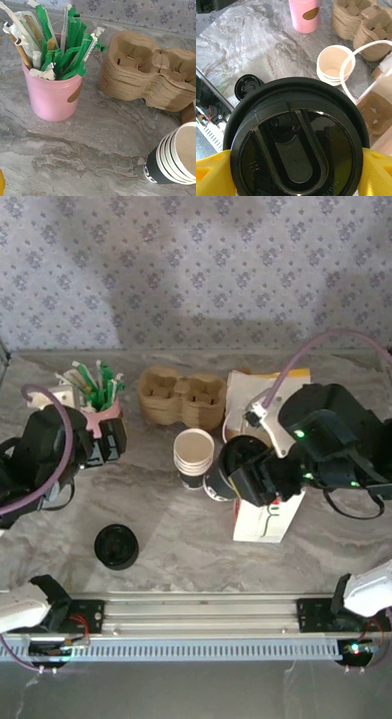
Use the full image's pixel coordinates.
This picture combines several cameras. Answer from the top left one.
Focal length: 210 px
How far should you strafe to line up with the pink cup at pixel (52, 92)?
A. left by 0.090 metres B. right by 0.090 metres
A
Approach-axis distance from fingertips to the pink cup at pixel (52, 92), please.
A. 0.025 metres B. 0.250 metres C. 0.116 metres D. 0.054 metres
B
